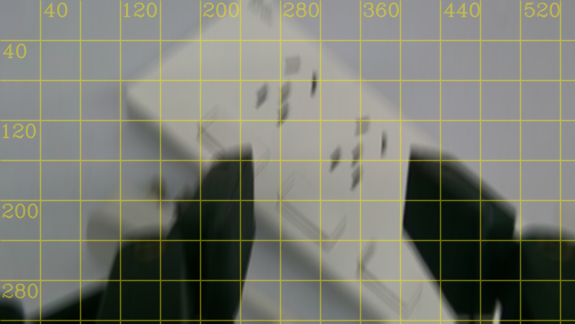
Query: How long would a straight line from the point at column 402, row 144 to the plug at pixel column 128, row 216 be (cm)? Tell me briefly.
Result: Approximately 12.5 centimeters.
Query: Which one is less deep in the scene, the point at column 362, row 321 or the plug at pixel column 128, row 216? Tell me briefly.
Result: The plug at pixel column 128, row 216 is nearer the lens.
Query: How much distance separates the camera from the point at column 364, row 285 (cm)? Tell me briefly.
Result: Roughly 15.8 centimeters from the viewpoint.
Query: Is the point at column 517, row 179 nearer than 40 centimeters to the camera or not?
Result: yes
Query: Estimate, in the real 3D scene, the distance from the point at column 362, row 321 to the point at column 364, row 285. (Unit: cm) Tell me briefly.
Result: Roughly 2.8 centimeters in a straight line.
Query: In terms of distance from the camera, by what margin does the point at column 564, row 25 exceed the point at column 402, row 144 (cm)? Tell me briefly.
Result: It's 10.0 centimeters farther away.
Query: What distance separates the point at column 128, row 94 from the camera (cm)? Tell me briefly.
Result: That's 16.2 centimeters.
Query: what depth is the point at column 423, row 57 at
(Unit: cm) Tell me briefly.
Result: About 23.9 centimeters.
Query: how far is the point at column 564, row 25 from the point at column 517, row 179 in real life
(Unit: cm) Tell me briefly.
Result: 14.7 centimeters
